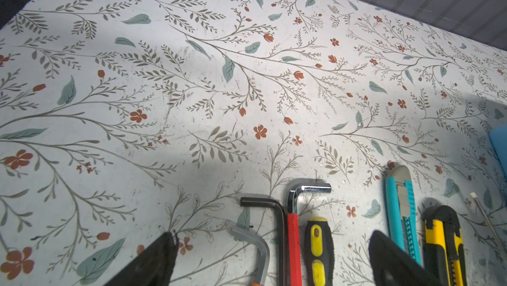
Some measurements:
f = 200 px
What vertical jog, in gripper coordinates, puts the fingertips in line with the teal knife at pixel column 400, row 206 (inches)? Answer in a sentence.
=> The up/down move of the end effector in its own frame that lines it up with the teal knife at pixel column 400, row 206 is 3.2 inches down.
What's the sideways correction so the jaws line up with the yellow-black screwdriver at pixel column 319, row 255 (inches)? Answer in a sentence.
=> The TCP must translate sideways to align with the yellow-black screwdriver at pixel column 319, row 255, by 1.7 inches right.
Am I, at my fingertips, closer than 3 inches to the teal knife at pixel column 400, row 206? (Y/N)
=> N.
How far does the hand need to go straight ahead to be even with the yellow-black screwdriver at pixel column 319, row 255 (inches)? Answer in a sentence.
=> The gripper's remaining advance to be level with the yellow-black screwdriver at pixel column 319, row 255 is 1.8 inches.
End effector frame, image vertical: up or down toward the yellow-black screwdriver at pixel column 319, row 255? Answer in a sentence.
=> Going by the hand-eye camera, the hand must shift toward the yellow-black screwdriver at pixel column 319, row 255 down.
